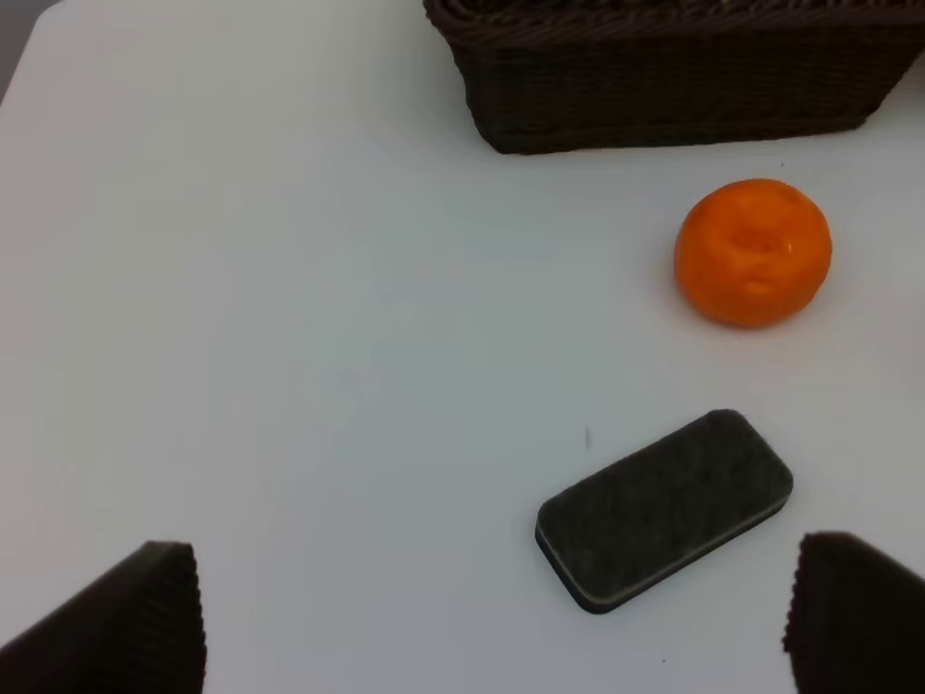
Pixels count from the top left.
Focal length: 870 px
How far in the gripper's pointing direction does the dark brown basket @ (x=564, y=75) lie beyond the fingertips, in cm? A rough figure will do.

Roughly 38 centimetres ahead of the tips.

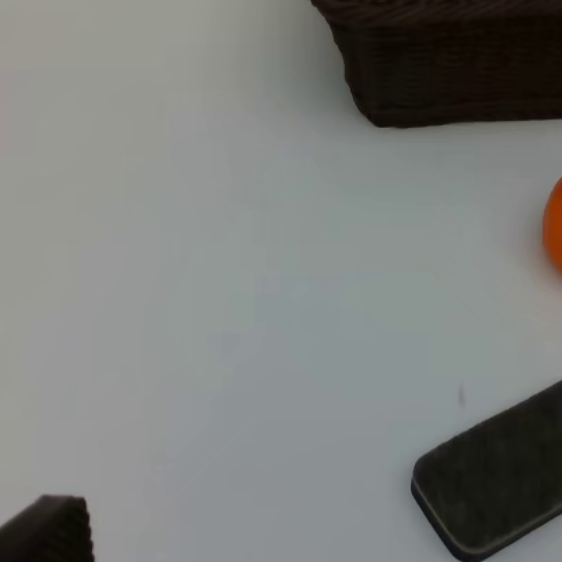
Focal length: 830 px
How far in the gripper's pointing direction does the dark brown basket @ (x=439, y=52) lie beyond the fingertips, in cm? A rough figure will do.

Roughly 38 centimetres ahead of the tips.

